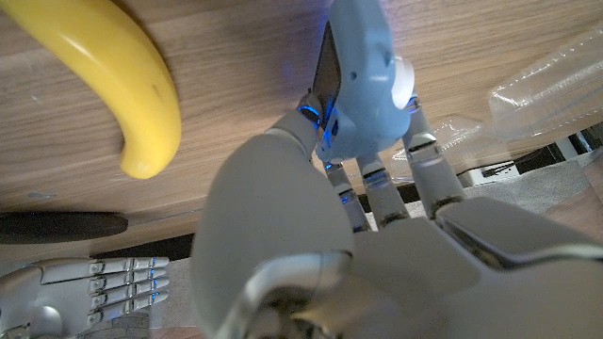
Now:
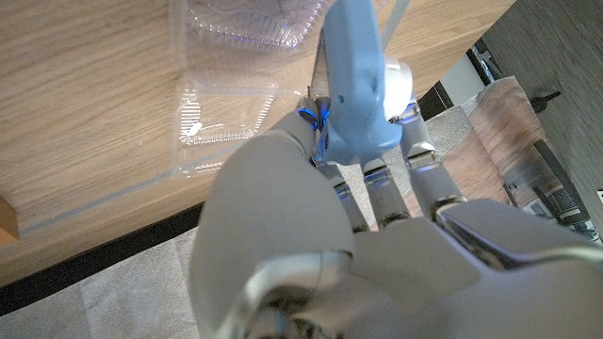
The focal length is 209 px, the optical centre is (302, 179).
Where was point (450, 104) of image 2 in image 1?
[563, 159]
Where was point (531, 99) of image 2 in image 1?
out of view
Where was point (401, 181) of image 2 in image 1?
hidden
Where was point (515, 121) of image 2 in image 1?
out of view
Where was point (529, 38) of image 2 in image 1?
out of view
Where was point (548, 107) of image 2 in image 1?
out of view
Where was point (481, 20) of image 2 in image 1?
out of view
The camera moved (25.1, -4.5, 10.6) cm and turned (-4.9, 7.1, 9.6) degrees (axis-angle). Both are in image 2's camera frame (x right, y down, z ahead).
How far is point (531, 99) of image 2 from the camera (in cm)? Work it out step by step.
Same point in image 1: out of view, so can't triangulate
Depth by eye ≈ 122.6 cm
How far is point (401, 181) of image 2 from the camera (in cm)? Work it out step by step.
Same point in image 1: hidden, so can't triangulate
Depth by eye ≈ 57.8 cm
